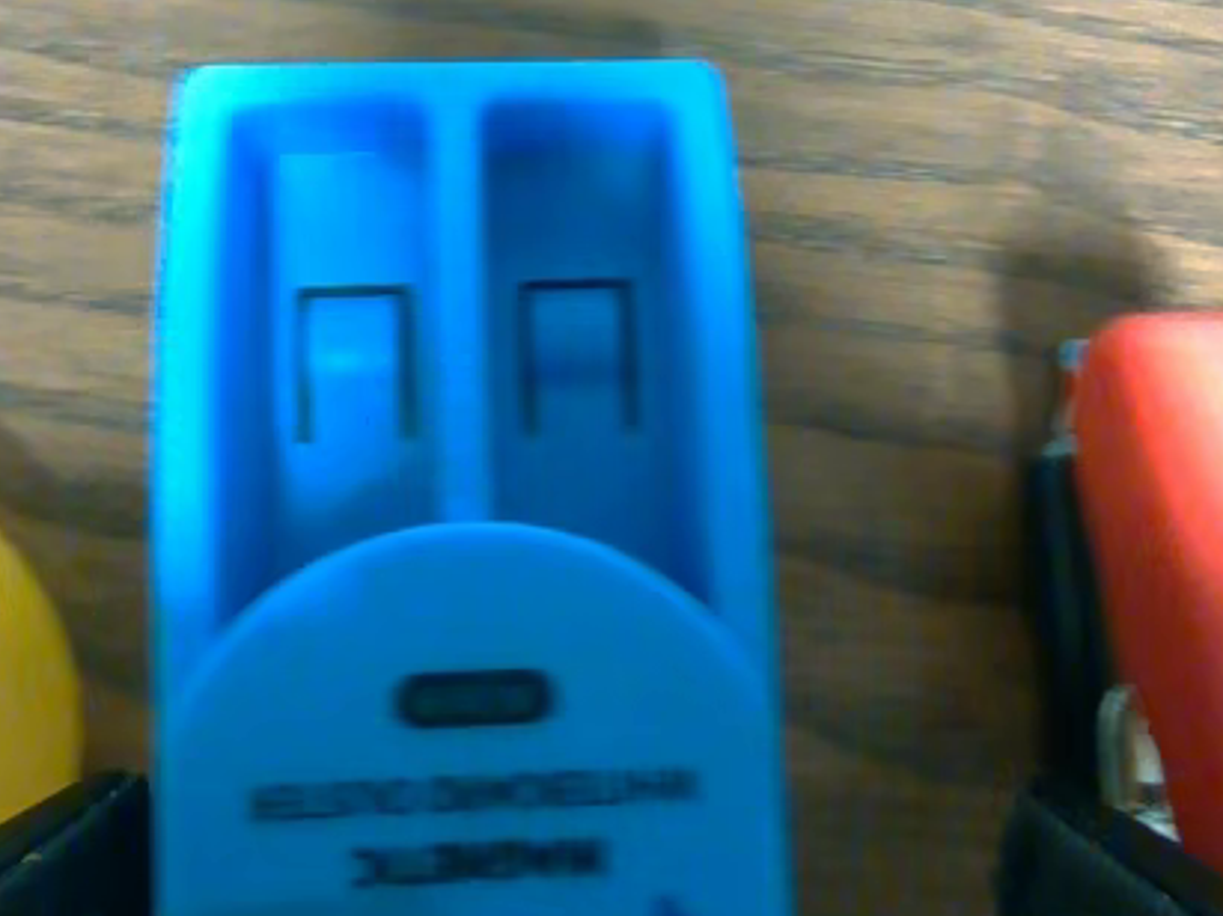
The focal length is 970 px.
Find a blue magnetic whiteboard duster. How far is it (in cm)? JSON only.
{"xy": [468, 762], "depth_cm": 7.6}
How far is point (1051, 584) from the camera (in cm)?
10.5
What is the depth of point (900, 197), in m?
0.11
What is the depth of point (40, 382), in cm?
10.4
